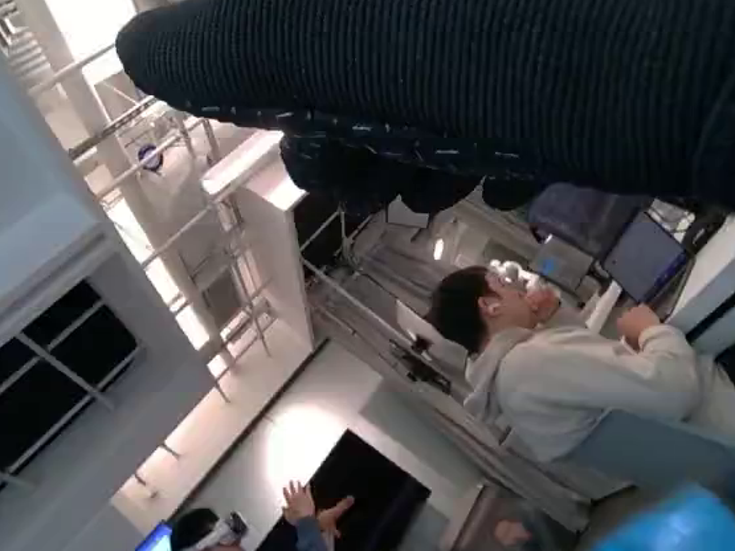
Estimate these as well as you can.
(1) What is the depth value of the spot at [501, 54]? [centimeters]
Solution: approximately 6.1 cm
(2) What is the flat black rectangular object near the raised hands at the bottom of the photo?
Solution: It looks like a dark screen or panel.
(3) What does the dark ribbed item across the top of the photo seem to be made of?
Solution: Knitted or ribbed fabric
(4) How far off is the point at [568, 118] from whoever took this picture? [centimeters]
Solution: approximately 6.1 cm
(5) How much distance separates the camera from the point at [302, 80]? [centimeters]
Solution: approximately 7.3 cm
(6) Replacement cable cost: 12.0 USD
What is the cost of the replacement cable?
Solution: 12.0 USD
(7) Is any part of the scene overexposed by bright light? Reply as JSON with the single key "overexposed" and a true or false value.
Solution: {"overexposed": true}
